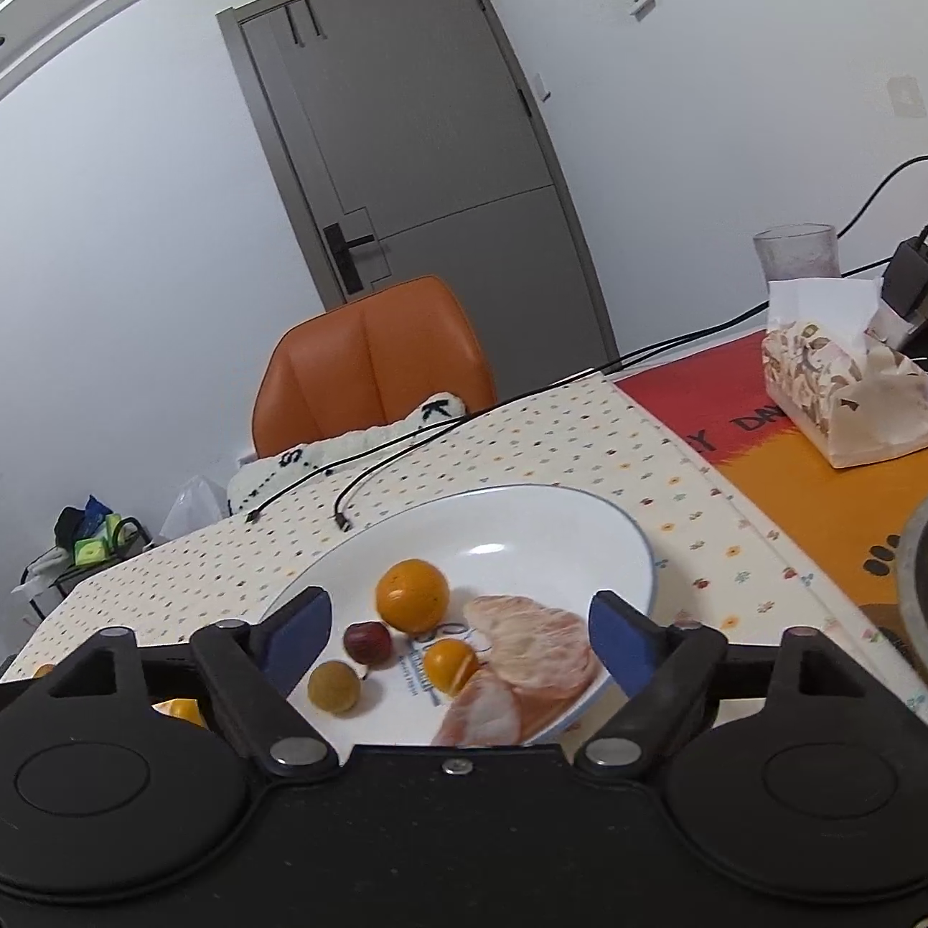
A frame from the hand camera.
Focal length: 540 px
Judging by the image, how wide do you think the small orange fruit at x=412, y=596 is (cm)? 3.7 cm
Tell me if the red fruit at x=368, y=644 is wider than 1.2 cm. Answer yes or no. Yes.
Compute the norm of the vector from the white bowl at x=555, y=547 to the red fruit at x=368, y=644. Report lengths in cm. approx 10.9 cm
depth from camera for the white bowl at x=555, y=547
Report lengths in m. Depth: 0.278 m.
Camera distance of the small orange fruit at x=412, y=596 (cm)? I'd estimate 26.2 cm.
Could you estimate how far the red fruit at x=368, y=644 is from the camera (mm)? Its depth is about 253 mm.
